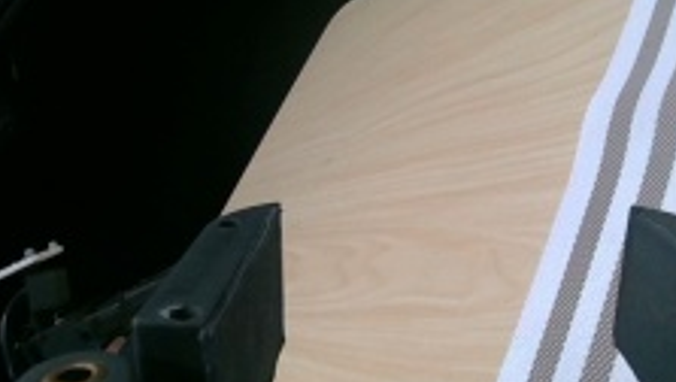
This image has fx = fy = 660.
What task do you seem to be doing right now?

Unclear; the gripper is open and holding nothing

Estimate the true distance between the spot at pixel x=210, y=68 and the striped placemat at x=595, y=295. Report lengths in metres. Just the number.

1.207

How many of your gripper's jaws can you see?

Two

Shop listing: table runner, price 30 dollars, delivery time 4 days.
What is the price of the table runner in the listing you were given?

30 dollars

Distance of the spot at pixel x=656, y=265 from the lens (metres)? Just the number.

0.088

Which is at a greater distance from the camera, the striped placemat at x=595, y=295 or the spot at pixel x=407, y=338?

spot at pixel x=407, y=338

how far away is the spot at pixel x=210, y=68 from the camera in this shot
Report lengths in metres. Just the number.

1.345

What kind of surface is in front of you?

A light wood-grain tabletop

